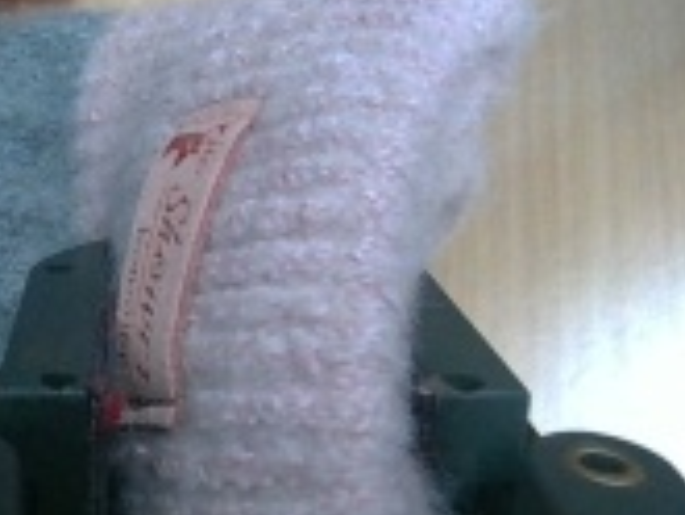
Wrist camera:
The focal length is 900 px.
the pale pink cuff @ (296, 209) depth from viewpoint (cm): 8.8
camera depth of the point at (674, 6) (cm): 27.2
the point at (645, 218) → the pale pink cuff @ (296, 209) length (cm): 17.2
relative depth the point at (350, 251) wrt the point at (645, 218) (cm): -15.7
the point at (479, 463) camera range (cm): 8.1
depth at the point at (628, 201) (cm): 24.4
